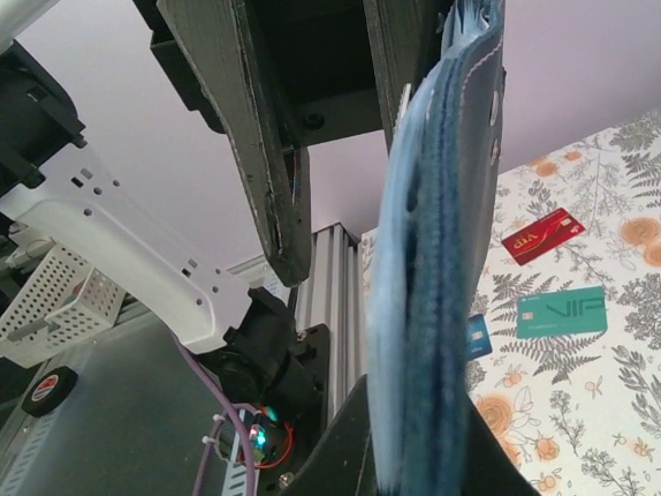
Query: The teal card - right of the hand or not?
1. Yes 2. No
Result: 1. Yes
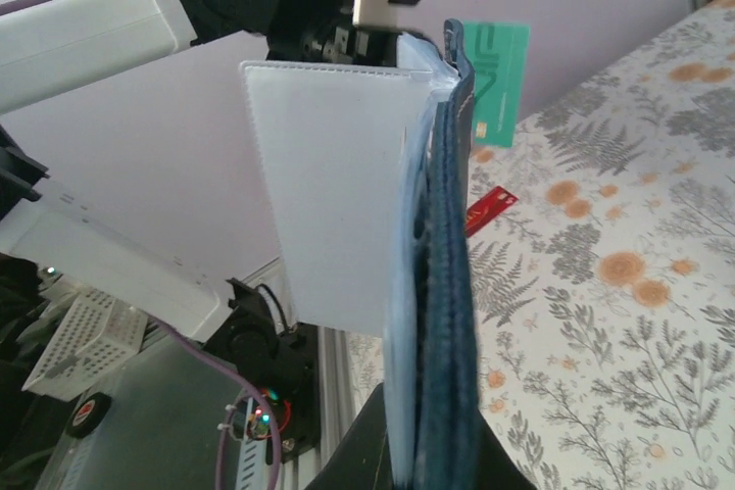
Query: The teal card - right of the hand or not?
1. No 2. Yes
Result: 2. Yes
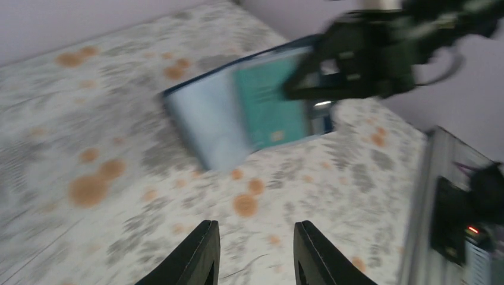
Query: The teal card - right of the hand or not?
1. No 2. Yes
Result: 2. Yes
